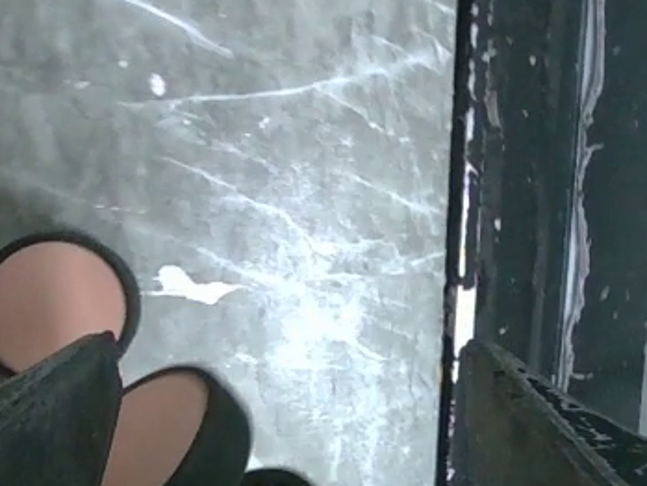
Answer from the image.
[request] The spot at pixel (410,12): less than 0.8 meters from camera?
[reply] yes
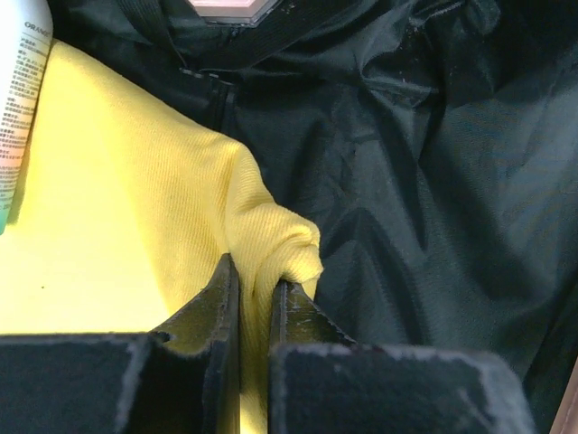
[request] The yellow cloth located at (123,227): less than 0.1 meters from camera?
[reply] no
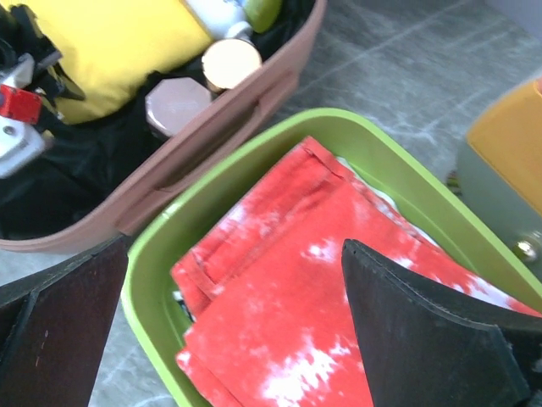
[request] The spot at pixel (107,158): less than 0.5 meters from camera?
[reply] yes
